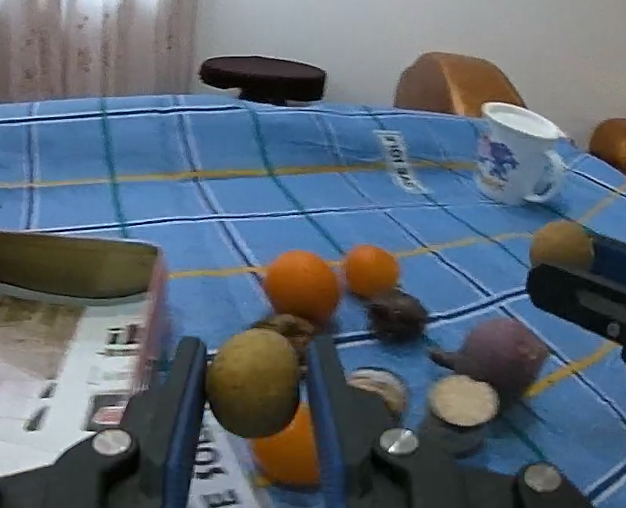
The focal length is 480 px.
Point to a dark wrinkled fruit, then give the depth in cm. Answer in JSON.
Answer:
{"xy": [396, 315], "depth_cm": 27.7}

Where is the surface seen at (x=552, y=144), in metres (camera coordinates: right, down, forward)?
(0.274, -0.118, 0.483)

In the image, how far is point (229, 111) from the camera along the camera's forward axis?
0.48 meters

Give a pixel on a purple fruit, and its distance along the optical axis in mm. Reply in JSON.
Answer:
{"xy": [501, 355], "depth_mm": 222}

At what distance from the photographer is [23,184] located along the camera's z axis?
37.1cm

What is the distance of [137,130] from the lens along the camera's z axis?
43.6cm

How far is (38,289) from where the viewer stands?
26.0 cm

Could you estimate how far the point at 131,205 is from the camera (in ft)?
1.26

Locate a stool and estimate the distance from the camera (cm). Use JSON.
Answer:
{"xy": [263, 76], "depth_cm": 202.1}

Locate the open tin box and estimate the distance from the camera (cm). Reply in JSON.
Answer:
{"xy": [52, 245], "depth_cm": 24.3}

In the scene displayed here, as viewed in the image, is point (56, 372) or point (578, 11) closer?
point (56, 372)

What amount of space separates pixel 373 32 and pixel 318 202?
2.29m

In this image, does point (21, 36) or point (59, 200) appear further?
point (21, 36)

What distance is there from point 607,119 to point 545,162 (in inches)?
98.32

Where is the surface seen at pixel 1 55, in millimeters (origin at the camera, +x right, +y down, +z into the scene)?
(-911, -589, 1110)

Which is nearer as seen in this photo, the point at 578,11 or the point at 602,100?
the point at 578,11

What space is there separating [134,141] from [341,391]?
1.325ft

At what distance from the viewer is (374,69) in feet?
8.17

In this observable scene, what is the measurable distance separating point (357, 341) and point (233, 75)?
1.97 metres

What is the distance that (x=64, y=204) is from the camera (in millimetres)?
366

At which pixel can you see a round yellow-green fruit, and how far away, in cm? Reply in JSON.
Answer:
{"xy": [253, 389], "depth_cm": 10.6}

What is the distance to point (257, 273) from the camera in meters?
0.33
